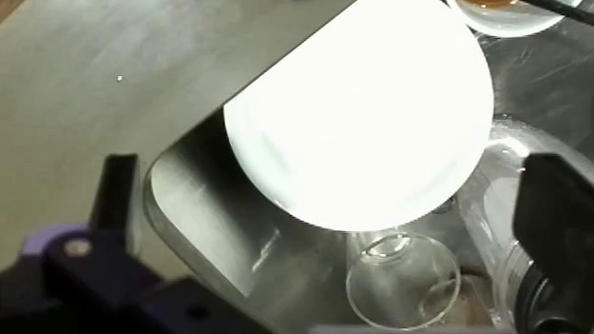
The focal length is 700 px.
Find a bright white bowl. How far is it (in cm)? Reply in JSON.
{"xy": [359, 106], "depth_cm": 43.5}
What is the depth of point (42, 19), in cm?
30.9
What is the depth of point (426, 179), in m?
0.438
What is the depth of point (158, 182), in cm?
37.5
